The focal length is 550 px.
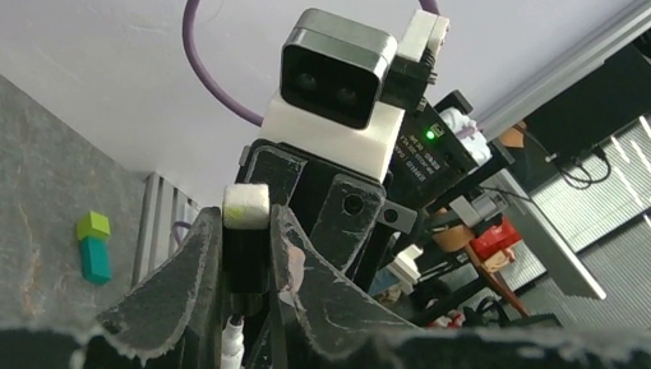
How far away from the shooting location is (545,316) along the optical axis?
13.737ft

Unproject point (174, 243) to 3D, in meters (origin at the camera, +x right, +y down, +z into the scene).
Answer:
(-0.205, 0.079, 0.732)

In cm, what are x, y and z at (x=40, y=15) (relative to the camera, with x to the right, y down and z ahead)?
(-35.9, -21.2, 64.2)

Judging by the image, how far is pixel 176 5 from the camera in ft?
2.211

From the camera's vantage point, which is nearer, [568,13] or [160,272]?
[160,272]

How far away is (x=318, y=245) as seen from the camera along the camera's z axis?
0.221 meters

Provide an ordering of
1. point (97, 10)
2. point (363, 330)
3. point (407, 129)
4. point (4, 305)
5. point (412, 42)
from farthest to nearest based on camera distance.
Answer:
point (97, 10)
point (4, 305)
point (407, 129)
point (412, 42)
point (363, 330)

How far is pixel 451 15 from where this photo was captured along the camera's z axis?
2.503 ft

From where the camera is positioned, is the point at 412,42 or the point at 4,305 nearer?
the point at 412,42

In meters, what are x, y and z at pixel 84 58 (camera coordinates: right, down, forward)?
(-0.317, -0.166, 0.684)

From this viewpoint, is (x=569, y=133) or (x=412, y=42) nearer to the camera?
(x=412, y=42)

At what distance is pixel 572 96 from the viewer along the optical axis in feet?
3.271

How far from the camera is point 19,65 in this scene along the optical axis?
66.2 cm

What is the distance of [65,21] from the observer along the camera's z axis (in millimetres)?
653

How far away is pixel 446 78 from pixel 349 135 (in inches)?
24.17

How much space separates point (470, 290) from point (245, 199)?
12.188 ft

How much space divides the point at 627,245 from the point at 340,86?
4696 millimetres

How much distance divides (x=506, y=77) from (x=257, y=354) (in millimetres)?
733

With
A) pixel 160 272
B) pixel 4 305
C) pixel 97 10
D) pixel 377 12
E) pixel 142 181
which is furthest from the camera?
pixel 142 181

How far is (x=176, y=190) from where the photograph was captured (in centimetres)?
82.7

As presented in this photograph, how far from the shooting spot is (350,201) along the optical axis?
0.734 ft

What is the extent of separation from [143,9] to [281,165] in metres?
0.536

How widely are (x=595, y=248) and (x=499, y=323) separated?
100.1 centimetres
